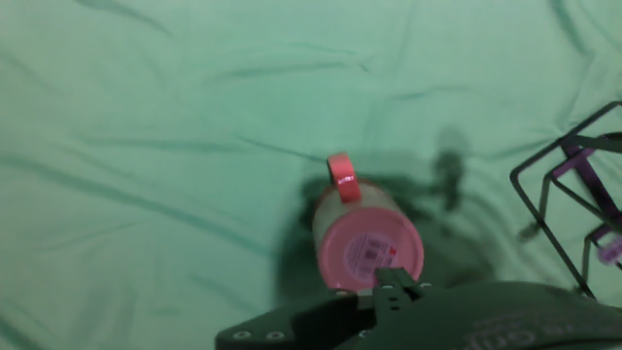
> Pixel (87, 247) — depth? Tell me briefly.
The depth is 410 millimeters.
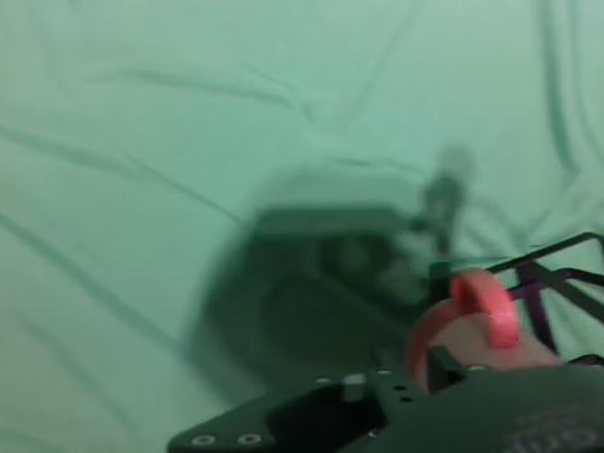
> Pixel (337, 29) — depth? Tell me briefly.
The depth is 391 millimeters.
